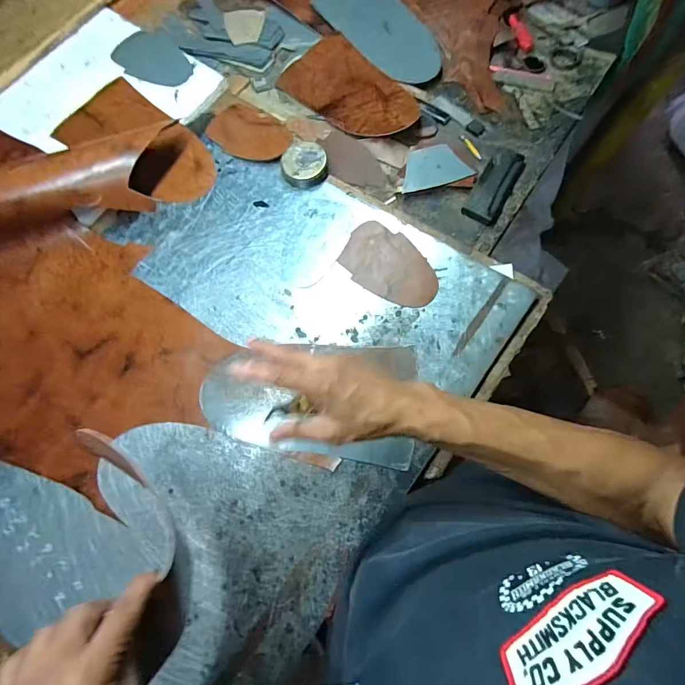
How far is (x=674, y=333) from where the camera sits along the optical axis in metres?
1.442

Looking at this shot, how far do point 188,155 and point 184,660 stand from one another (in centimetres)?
73.5

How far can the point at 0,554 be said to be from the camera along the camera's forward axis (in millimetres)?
515

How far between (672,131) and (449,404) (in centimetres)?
210.7

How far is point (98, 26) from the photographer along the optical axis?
76.5cm

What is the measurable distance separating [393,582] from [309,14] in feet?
3.315

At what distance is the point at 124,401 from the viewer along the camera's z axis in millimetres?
576

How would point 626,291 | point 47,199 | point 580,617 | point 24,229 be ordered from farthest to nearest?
point 626,291 → point 24,229 → point 47,199 → point 580,617

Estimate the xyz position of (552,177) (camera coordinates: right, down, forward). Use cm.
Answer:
(61.8, -48.6, 118.7)

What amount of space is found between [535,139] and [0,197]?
852mm

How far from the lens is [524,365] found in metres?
1.389

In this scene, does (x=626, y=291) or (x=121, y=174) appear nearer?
(x=121, y=174)

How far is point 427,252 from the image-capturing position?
1.995 ft

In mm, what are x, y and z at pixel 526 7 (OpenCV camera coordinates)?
(389, -710, 855)

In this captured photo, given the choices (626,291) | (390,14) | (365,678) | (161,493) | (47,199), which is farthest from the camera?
(626,291)

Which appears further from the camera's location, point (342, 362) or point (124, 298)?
point (124, 298)

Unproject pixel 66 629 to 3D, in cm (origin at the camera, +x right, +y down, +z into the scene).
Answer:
(-18.3, 19.0, 26.6)

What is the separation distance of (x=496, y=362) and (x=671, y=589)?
15.29 inches

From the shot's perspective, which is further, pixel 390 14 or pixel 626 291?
pixel 626 291

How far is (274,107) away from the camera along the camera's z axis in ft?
2.508

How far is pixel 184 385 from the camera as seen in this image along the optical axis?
57.4cm

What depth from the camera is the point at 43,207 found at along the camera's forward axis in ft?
1.928

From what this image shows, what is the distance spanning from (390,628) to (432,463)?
0.242 m
